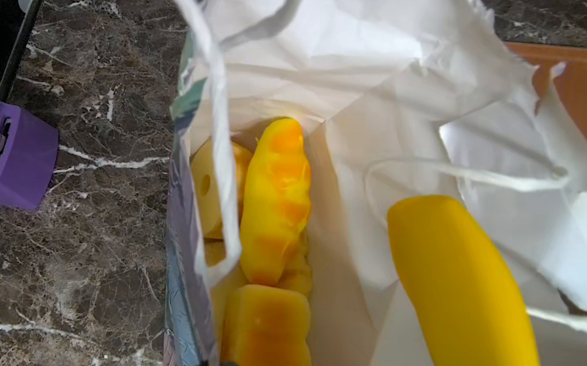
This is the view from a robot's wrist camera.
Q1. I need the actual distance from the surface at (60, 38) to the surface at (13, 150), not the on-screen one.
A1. 0.186 meters

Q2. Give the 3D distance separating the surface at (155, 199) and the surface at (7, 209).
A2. 0.168 meters

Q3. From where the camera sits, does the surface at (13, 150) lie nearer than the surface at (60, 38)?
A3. yes

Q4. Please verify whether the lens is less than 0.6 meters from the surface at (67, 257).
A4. yes

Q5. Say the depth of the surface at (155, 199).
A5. 0.356 meters

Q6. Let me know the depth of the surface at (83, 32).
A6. 0.399 meters

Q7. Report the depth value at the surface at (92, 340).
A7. 0.306 meters

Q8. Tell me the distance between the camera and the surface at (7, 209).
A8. 0.320 meters

